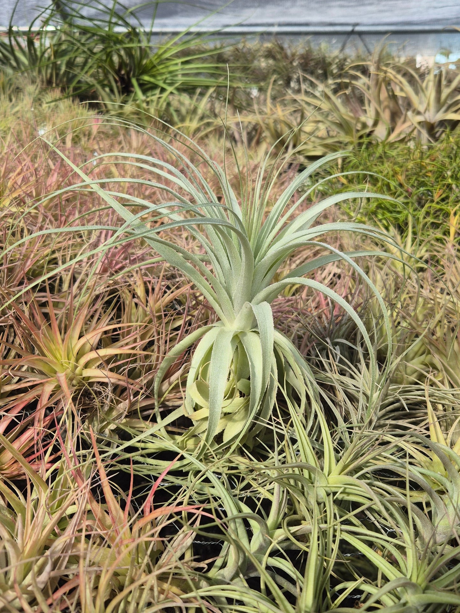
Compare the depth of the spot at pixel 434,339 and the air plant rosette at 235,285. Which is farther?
The spot at pixel 434,339.

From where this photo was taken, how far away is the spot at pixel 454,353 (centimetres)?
75.8 cm.

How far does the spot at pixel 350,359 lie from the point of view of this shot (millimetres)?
804 mm.

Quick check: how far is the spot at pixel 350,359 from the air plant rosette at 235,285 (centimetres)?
21.9 cm.

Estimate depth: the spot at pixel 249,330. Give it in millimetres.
654 mm.

